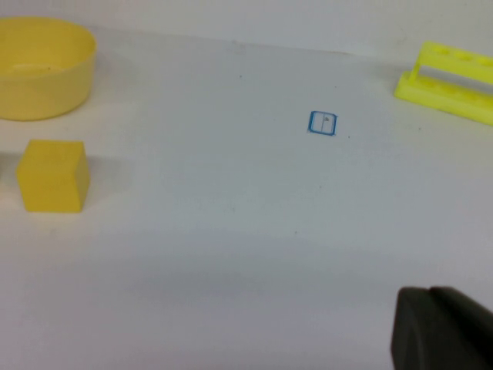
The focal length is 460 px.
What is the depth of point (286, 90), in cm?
49.1
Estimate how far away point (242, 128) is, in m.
0.431
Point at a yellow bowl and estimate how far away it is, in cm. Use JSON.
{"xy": [48, 54], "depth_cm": 46.3}
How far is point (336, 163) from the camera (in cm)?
40.4
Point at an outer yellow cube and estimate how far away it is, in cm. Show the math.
Location: (54, 169)
Opposite edges: (17, 175), (88, 177)
Apparent span = sqrt((88 - 17)^2 + (177 - 175)^2) = 71 px
Physical span ≈ 5.0 cm
Depth = focal length * physical span / apparent span = 460 * 5.0 / 71 = 32.4 cm
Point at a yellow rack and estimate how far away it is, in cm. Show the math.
Location: (420, 89)
Opposite edges: (443, 110), (461, 49)
Apparent span = sqrt((461 - 443)^2 + (110 - 49)^2) = 64 px
Physical span ≈ 6.2 cm
Depth = focal length * physical span / apparent span = 460 * 6.2 / 64 = 44.6 cm
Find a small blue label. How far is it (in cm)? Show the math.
Location: (322, 121)
Opposite edges: (310, 121), (336, 125)
Apparent span = sqrt((336 - 310)^2 + (125 - 121)^2) = 26 px
Physical span ≈ 2.5 cm
Depth = focal length * physical span / apparent span = 460 * 2.5 / 26 = 44.2 cm
